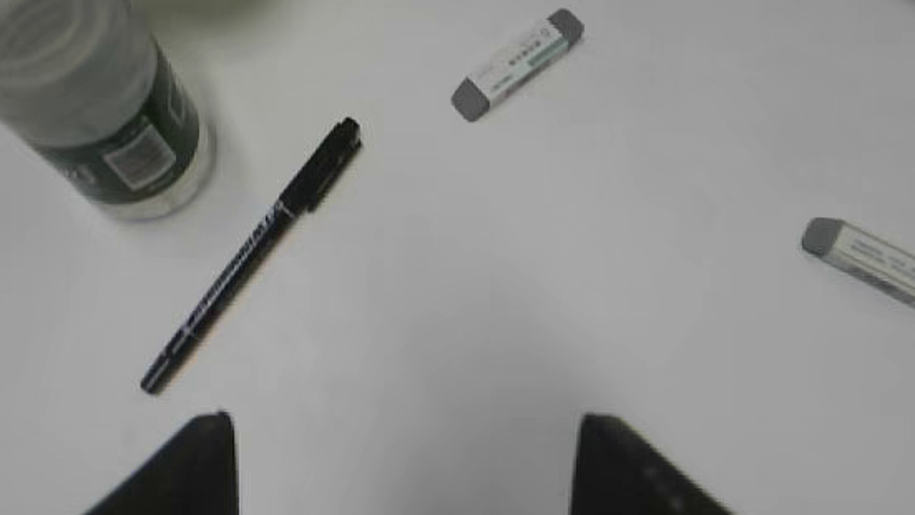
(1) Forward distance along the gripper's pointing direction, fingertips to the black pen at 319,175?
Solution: roughly 23.8 cm
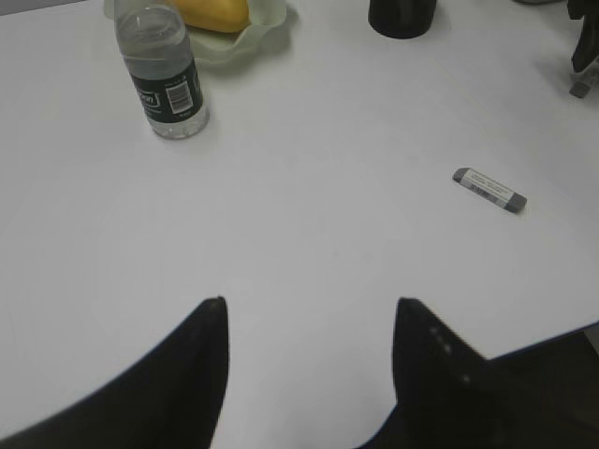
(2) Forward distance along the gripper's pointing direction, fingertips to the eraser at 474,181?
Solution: roughly 30.1 cm
